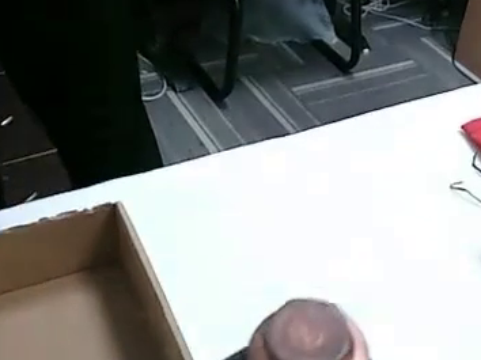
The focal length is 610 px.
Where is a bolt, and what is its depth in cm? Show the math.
Location: (306, 334)
Opposite edges: (265, 345), (352, 345)
Size in pixels = 352 - 265 = 87 px
Real size: about 1.6 cm
Distance from the camera = focal length * real size / size in pixels = 610 * 1.6 / 87 = 11.2 cm
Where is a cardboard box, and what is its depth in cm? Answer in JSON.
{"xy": [40, 347], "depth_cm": 36.6}
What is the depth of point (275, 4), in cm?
195.9
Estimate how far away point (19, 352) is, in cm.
36.3
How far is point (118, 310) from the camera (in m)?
0.390
